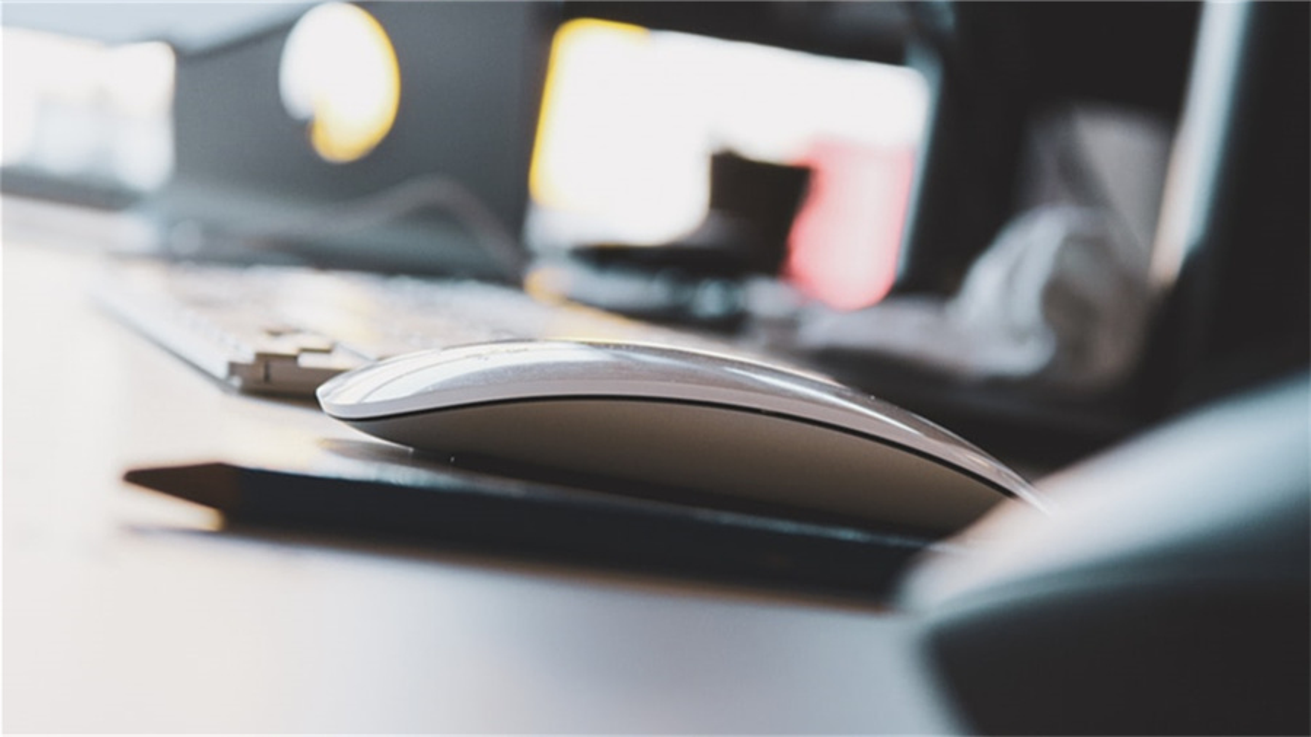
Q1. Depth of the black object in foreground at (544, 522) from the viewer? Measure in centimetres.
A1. 27.0 centimeters

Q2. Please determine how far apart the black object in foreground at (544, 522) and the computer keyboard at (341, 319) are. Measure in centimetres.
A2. 14.7 centimeters

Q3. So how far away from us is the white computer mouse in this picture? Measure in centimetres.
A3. 28.5 centimeters

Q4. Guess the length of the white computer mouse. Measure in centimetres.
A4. 10.5 centimeters

